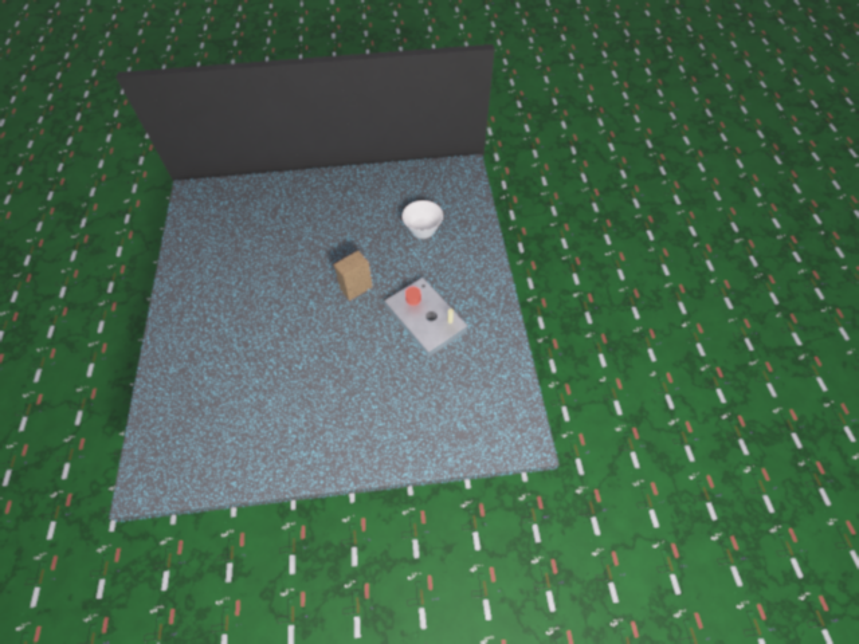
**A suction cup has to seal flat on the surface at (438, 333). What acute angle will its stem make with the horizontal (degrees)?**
89

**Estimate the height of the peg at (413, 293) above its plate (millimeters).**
21

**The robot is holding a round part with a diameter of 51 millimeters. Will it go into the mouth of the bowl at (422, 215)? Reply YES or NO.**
YES

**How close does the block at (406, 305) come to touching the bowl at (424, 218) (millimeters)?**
115

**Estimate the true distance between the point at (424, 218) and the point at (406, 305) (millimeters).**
263

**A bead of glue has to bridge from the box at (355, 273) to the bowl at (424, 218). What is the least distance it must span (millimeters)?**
145

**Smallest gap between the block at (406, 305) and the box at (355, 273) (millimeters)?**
60

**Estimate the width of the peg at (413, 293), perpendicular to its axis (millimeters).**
34

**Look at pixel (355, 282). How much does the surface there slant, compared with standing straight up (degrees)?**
0

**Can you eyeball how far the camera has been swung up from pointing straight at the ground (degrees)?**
32

